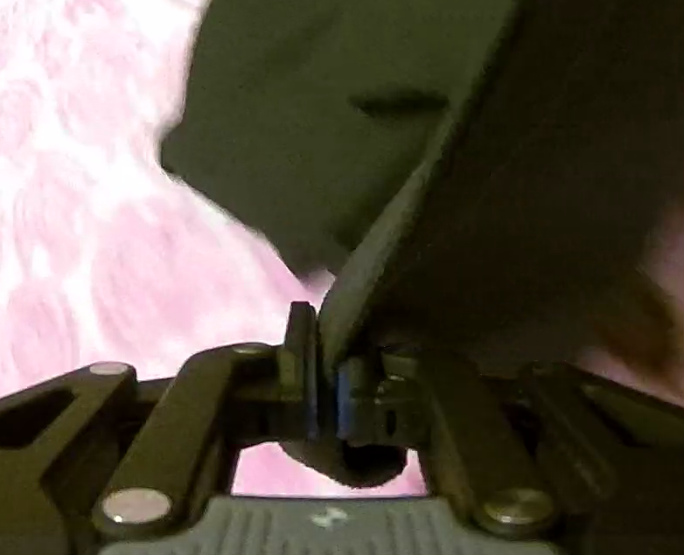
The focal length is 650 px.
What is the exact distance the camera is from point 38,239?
1.857 feet

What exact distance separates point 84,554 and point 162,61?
529 mm

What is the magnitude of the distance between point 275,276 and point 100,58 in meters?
0.314

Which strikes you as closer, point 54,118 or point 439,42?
point 439,42

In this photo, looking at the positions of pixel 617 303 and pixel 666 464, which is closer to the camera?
pixel 666 464

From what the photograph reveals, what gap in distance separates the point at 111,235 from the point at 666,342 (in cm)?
42.0

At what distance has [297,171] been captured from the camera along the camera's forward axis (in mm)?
421

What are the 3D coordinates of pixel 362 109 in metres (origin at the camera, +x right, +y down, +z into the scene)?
(0.013, -0.107, 0.406)

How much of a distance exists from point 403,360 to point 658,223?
0.267 meters

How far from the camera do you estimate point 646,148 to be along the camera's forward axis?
1.021ft

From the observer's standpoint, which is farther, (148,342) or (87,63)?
(87,63)

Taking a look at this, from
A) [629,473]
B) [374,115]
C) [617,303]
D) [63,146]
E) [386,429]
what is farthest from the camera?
[63,146]

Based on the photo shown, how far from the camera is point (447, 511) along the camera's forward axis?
0.220ft

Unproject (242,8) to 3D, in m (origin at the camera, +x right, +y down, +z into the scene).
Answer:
(-0.078, -0.208, 0.470)

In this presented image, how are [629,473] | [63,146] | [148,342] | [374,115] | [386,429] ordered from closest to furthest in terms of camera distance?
1. [629,473]
2. [386,429]
3. [374,115]
4. [148,342]
5. [63,146]

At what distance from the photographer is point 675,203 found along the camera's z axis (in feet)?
1.036

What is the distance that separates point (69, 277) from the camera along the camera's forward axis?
1.751 feet

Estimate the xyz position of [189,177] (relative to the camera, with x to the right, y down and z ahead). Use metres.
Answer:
(-0.115, -0.073, 0.474)

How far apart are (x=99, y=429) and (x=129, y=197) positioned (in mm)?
464

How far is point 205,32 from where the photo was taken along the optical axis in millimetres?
488

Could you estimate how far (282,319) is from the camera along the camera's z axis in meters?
0.420

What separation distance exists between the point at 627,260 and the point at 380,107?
0.179 metres

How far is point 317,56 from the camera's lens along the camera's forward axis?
0.430 meters
